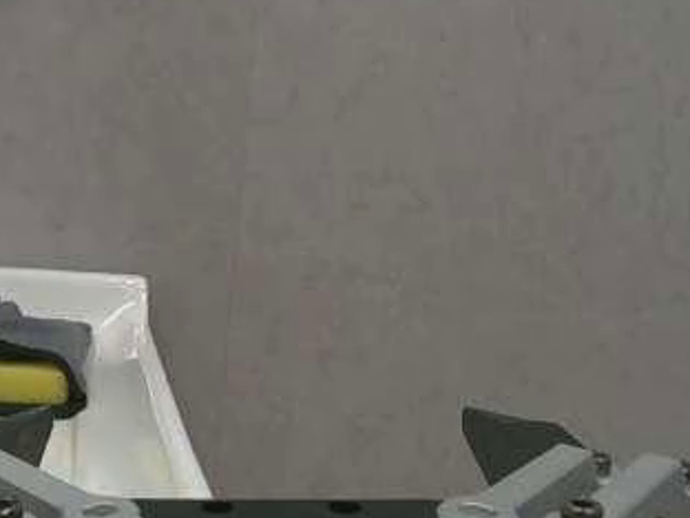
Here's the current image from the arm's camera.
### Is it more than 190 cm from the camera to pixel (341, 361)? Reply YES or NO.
NO

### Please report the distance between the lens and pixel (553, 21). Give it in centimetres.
Approx. 83.3 cm

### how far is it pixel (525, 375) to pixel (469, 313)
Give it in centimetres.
Approx. 8.6 cm

